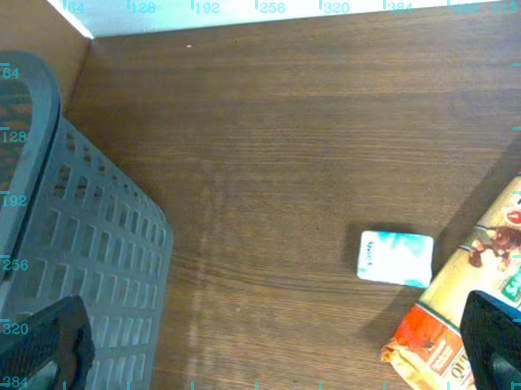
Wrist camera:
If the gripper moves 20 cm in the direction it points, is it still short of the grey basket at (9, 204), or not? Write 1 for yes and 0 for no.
0
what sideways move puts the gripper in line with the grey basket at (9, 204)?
Just about 16.6 cm to the left.
